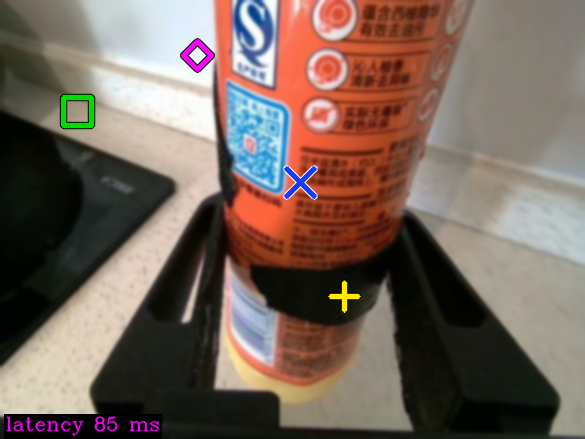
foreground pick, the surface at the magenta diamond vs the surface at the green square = the surface at the magenta diamond
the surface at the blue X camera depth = 9cm
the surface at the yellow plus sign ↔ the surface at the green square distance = 36cm
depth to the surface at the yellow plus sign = 11cm
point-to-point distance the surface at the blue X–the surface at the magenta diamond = 24cm
